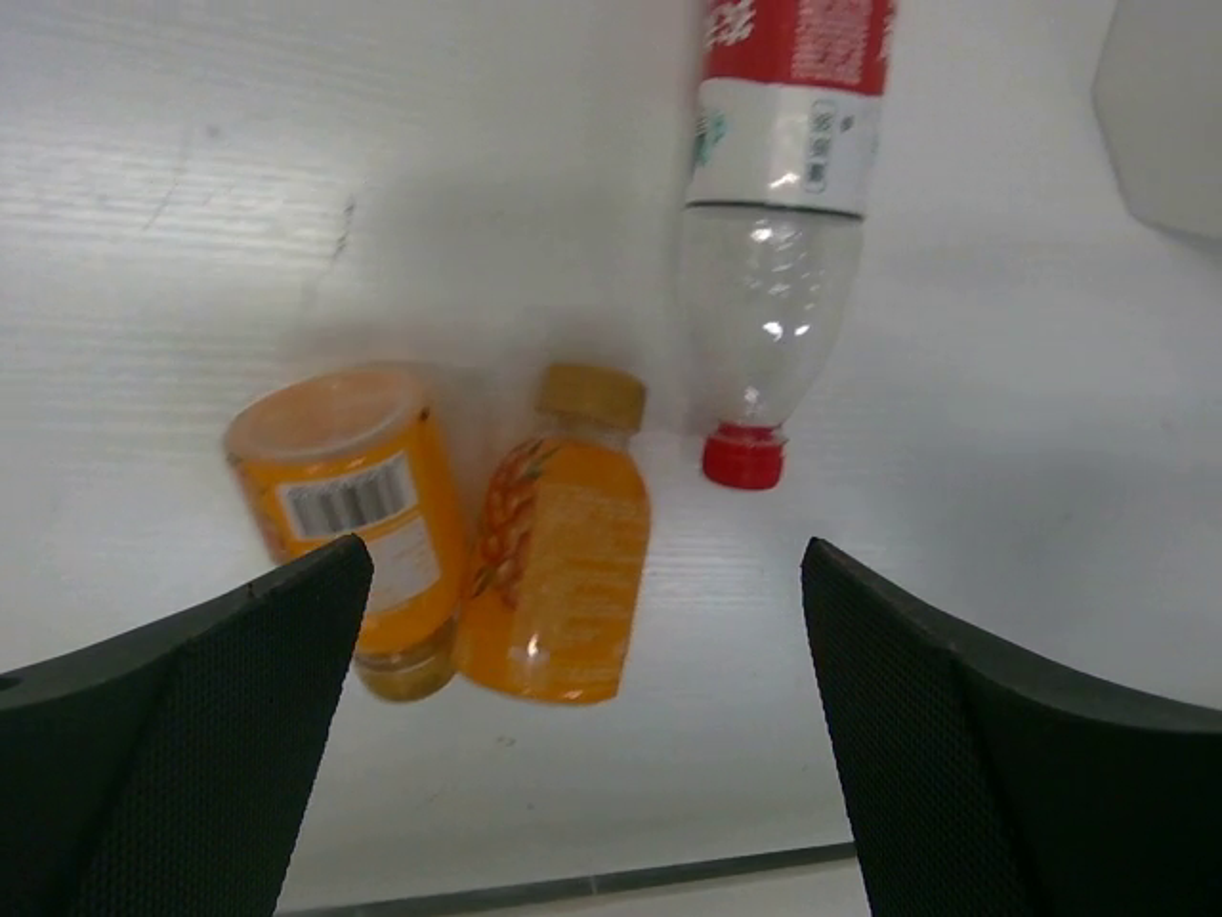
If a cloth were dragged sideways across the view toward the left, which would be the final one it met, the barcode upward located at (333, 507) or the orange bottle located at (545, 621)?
The barcode upward
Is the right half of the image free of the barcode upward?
Yes
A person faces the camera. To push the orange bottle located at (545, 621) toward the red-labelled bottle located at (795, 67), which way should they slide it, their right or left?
Left
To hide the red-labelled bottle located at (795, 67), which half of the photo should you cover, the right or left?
Right
